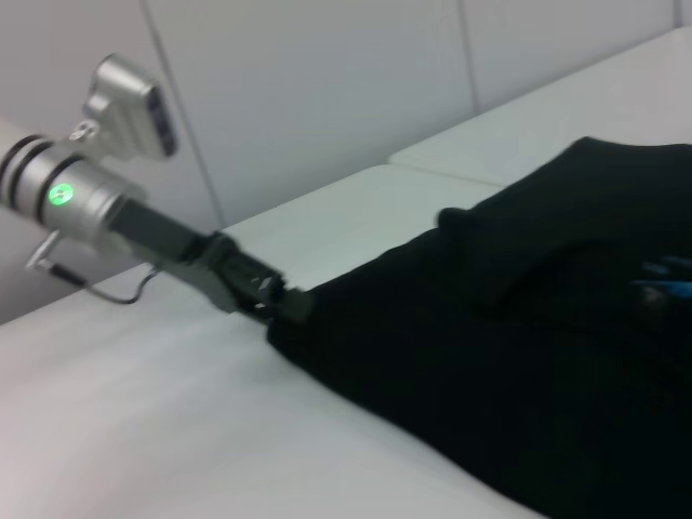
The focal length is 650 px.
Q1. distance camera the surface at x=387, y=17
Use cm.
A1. 84.3

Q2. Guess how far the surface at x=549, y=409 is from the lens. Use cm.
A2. 34.7

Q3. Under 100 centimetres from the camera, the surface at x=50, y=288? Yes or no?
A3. Yes

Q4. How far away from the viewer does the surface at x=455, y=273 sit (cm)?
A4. 50.8

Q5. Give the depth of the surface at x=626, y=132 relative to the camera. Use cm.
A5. 69.9

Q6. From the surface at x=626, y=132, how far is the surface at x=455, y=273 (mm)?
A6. 319

